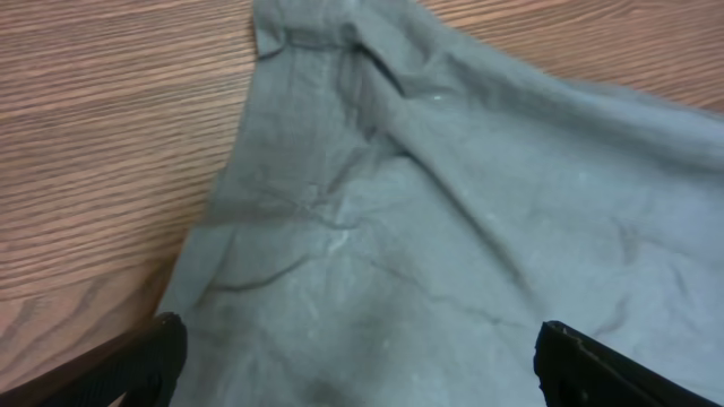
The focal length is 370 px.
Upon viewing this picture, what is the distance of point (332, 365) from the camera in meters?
0.211

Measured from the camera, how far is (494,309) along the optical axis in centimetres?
23.4

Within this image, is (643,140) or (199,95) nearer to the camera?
(199,95)

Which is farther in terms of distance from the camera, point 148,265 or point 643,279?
point 643,279

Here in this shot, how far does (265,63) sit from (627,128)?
10.01 inches

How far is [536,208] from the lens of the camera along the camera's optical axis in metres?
0.244

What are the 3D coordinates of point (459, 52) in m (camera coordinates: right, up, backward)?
(0.063, 0.099, -0.239)

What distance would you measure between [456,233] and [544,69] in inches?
5.17

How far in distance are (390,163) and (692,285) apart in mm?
245

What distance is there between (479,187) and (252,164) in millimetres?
140

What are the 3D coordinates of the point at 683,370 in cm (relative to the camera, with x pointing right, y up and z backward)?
(23.1, -11.9, -26.2)

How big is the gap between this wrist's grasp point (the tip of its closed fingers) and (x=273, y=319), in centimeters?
12.5

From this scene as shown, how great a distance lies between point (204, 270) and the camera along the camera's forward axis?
200 mm

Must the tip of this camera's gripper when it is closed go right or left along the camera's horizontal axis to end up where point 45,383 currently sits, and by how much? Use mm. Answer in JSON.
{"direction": "left", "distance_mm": 50}

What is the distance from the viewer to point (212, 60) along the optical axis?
0.677ft

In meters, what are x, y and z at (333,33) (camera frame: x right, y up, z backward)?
(-0.018, 0.104, -0.222)

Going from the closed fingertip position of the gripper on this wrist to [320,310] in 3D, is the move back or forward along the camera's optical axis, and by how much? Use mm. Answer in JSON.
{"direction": "forward", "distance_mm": 116}

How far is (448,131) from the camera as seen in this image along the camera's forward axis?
0.234 m

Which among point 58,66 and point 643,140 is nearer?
point 58,66

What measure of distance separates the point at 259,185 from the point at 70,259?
0.334ft

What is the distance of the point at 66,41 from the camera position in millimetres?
192

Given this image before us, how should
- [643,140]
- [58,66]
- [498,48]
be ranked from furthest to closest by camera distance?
[643,140] → [498,48] → [58,66]

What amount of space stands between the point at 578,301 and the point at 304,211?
193 mm

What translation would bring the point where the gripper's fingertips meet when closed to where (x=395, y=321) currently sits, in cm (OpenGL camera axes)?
(2.0, -3.7, -12.5)

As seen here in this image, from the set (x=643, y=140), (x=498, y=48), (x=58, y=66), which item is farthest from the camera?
(x=643, y=140)

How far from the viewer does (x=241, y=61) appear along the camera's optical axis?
0.688 ft

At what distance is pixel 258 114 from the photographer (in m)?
0.210
